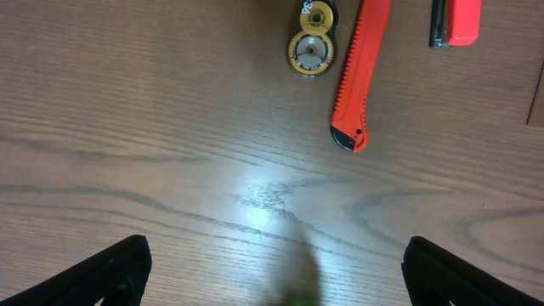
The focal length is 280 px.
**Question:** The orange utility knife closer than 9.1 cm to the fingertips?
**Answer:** no

